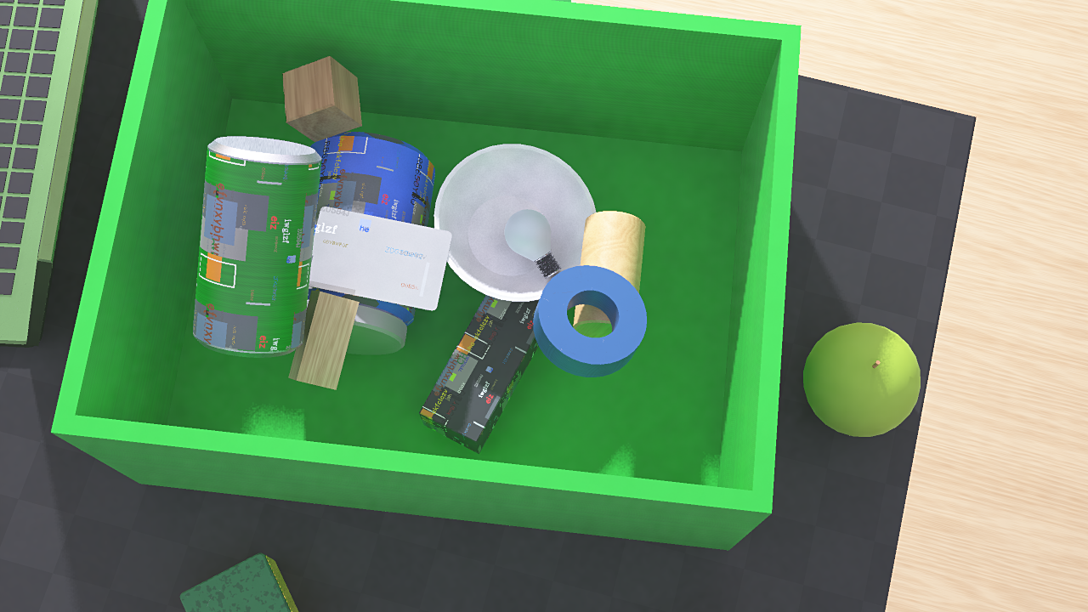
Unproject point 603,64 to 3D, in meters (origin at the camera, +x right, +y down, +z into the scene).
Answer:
(0.039, -0.158, 0.859)

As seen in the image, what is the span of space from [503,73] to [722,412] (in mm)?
275

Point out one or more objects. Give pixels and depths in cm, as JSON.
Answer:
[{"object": "bulb", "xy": [532, 239], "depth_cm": 85.7}, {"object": "bowl", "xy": [490, 206], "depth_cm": 89.4}]

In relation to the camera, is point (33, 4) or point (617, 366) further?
point (33, 4)

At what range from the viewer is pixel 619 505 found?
0.750 meters

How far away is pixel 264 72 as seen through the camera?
92.7 cm

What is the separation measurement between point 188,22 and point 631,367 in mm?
374

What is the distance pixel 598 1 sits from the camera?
6.702ft

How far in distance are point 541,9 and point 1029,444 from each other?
50.76 inches

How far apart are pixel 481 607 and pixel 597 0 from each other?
4.460ft

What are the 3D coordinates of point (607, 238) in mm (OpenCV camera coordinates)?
(40, -43, 831)

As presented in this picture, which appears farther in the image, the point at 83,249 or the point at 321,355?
the point at 83,249

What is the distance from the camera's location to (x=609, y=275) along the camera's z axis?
2.629 ft

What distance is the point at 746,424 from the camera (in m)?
0.775

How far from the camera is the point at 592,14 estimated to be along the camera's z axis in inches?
31.81

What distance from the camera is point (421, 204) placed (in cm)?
88.3

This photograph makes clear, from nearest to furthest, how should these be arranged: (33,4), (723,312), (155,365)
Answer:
(155,365) → (723,312) → (33,4)

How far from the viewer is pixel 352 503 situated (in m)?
0.868
